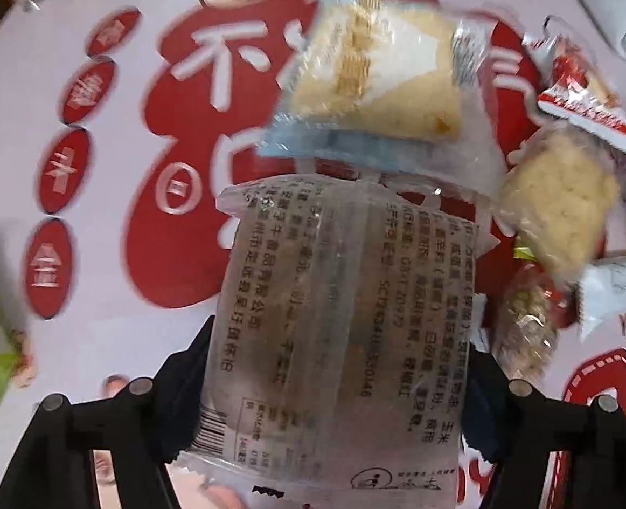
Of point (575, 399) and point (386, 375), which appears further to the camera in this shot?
point (575, 399)

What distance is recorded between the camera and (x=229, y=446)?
0.07m

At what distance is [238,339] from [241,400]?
0.62 inches

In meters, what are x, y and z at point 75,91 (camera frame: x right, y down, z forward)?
(-0.187, -0.121, 0.184)

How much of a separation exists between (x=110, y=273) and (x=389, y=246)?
153 millimetres

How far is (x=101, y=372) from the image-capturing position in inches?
5.91

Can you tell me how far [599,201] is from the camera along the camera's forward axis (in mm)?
129

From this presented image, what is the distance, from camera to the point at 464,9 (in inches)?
8.26

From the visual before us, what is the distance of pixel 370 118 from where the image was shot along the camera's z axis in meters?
0.16

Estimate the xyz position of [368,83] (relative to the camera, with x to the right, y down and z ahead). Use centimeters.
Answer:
(2.9, -9.1, 15.9)

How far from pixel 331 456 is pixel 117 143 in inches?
8.02

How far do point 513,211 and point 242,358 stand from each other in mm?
136

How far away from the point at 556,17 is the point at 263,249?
408 millimetres

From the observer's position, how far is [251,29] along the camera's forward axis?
0.640 feet

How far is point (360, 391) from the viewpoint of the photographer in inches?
3.12

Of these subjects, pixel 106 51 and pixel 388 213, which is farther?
pixel 106 51

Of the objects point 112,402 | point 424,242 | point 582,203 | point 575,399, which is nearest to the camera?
point 112,402

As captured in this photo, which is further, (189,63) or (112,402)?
(189,63)

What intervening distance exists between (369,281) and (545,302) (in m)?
0.12

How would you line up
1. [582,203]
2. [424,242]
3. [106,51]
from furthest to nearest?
[106,51], [582,203], [424,242]

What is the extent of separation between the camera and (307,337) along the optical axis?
0.268ft

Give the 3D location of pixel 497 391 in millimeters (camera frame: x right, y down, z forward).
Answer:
(47, 36, 71)

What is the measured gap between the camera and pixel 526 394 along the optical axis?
66 millimetres
